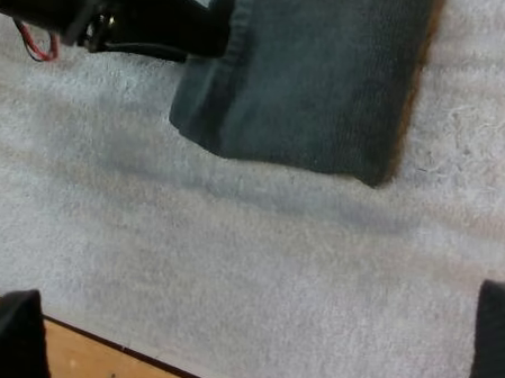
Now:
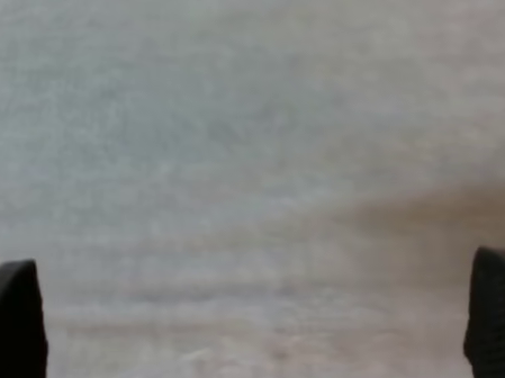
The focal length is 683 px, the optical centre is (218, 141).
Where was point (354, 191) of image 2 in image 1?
out of view
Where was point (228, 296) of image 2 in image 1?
[496, 65]
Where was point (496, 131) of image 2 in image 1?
out of view
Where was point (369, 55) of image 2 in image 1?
out of view
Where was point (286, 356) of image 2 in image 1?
out of view
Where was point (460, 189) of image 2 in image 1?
out of view
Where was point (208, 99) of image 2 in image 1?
out of view
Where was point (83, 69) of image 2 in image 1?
out of view
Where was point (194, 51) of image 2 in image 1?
out of view
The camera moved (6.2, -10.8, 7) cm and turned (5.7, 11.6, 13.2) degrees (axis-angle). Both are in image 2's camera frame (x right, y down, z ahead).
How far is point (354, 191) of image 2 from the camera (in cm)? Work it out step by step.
Same point in image 1: out of view, so can't triangulate
Depth by eye ≈ 34.1 cm
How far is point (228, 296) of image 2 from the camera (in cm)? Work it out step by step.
Same point in image 1: (496, 65)
Lens distortion: small
Corrected for the turn = (496, 65) rotated by (-5.7, -11.6, -13.2) degrees = (329, 93)
Parallax in y = 93 - 296 = -203 px
Pixels from centre = 93 - 141 = -48 px
Depth = (focal length × move down - pixels from centre × move ahead) / parallax = (683 × (-10.8) - (-48) × 7) / (-203) = (-7376.4 - (-336)) / (-203) = -7040.4 / (-203) = 34.7 cm
